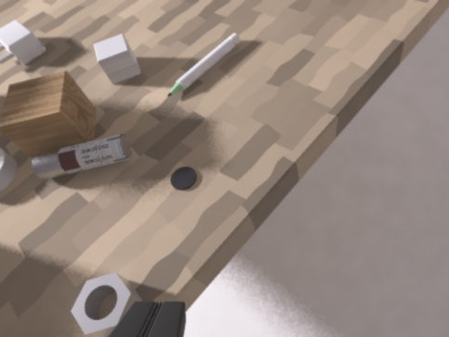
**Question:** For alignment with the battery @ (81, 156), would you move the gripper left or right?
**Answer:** Left.

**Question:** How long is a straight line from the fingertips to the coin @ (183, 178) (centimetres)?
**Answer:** 14.5 cm.

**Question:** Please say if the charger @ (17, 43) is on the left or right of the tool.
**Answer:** Left.

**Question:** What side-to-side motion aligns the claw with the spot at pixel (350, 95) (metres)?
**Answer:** Right 0.113 m.

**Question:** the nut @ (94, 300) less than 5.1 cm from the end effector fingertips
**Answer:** No.

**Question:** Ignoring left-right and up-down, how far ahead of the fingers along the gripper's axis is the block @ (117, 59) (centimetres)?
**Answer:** 22.1 cm.

